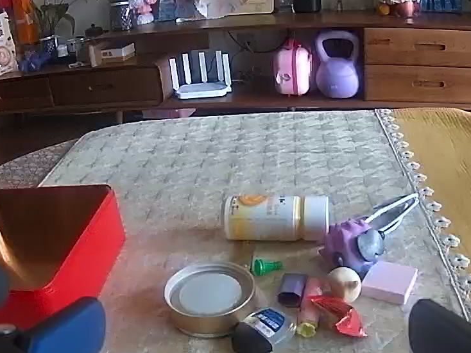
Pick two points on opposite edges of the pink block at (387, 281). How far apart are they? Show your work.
Actual size ≈ 4.2 cm
Opposite edges: (366, 276), (413, 287)
Size in the image = √((413 - 366)² + (287 - 276)²) = 48 px
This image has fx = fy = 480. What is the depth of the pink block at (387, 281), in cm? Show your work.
Depth = focal length · actual size / size in the image = 480 · 4.2 / 48 = 42.0 cm
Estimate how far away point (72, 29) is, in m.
2.229
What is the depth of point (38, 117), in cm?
246.0
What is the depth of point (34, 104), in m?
2.109
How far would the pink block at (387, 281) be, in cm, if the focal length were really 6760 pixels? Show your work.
Depth = focal length · actual size / size in the image = 6760 · 4.2 / 48 = 591.5 cm
